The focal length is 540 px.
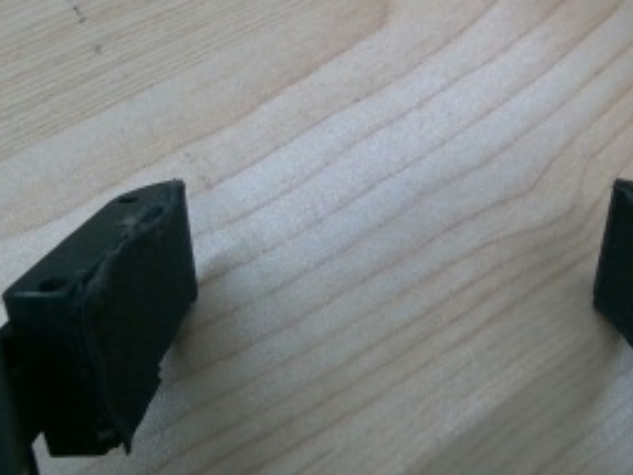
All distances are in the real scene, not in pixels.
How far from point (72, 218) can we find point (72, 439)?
0.174ft

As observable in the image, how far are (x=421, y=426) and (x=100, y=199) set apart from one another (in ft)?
0.25

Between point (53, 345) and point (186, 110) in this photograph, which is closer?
point (53, 345)

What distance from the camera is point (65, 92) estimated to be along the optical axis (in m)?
0.12

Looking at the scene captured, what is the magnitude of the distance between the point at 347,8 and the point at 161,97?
4.9 cm

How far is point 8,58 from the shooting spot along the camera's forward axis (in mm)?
129

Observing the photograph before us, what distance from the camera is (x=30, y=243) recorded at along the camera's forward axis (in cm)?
10.9

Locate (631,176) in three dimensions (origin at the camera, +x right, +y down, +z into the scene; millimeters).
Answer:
(66, -13, 107)

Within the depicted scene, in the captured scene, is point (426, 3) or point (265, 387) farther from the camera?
point (426, 3)

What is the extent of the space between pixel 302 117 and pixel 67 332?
0.07m

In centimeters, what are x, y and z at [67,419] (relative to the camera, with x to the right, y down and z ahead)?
(-3.1, 2.3, 7.0)

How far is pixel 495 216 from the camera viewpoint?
105mm

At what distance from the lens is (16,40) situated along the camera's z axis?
0.431ft

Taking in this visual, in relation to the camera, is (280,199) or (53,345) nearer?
(53,345)

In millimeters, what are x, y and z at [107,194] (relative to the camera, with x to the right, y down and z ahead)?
(-42, -9, 113)

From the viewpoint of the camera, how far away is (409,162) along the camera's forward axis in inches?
4.40

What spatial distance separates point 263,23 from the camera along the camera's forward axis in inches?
5.10

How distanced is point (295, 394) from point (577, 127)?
8.2 cm

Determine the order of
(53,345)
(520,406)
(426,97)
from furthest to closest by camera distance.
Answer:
1. (426,97)
2. (520,406)
3. (53,345)

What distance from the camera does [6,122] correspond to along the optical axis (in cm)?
12.2

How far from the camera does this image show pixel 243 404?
3.71 inches

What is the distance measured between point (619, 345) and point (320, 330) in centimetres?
5.5

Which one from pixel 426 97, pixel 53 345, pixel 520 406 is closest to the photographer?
pixel 53 345
